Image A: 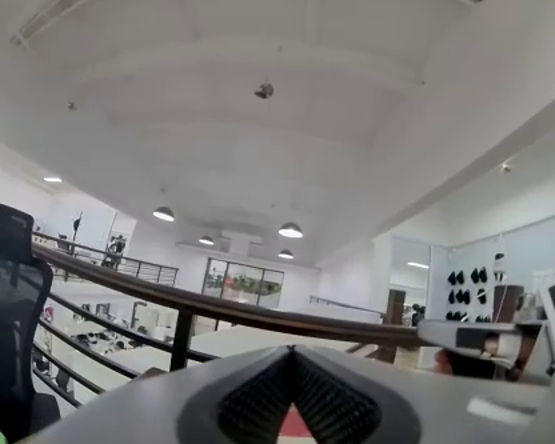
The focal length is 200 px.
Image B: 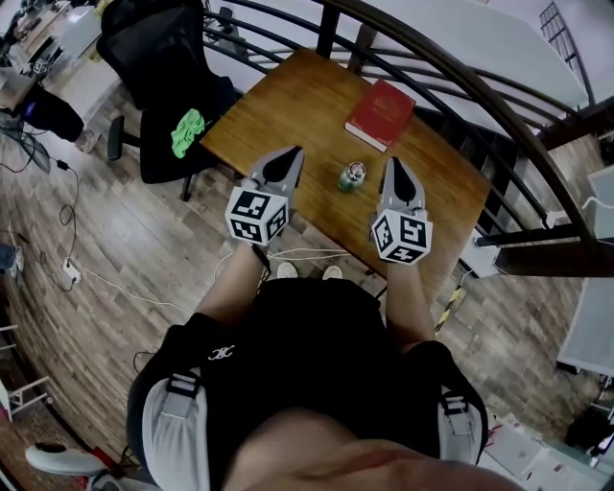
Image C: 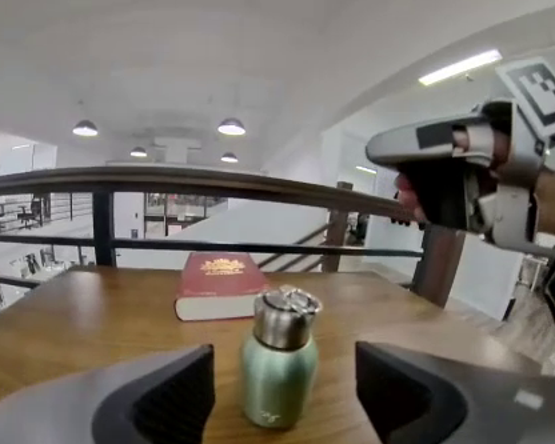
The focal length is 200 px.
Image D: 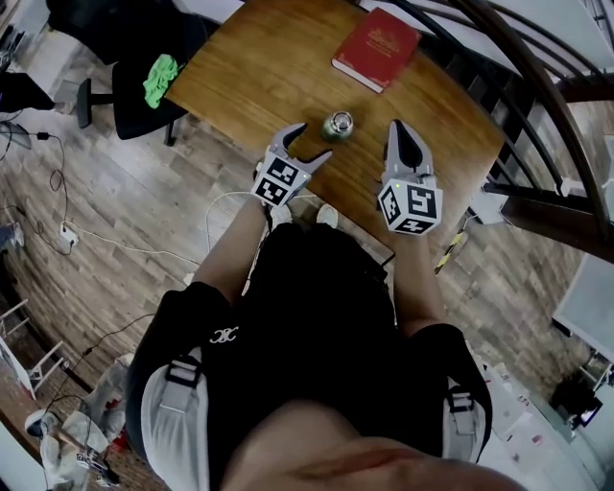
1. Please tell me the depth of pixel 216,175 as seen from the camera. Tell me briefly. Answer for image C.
It's about 0.6 m away.
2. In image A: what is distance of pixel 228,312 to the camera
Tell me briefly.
Roughly 0.6 m from the viewpoint.
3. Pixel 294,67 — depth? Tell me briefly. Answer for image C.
Around 3.1 m.
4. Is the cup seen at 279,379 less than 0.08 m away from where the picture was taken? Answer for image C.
No.
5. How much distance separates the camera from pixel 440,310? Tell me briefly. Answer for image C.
About 0.4 m.
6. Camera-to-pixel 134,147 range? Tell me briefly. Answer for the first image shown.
Somewhere near 3.6 m.
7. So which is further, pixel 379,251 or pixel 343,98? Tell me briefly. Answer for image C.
Pixel 343,98, I'd say.
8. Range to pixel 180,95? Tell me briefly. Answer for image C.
Around 3.7 m.
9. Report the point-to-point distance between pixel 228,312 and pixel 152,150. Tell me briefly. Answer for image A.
About 4.3 m.
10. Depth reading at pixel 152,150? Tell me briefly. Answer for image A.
Somewhere near 3.7 m.
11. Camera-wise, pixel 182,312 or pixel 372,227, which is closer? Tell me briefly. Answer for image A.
That would be pixel 182,312.
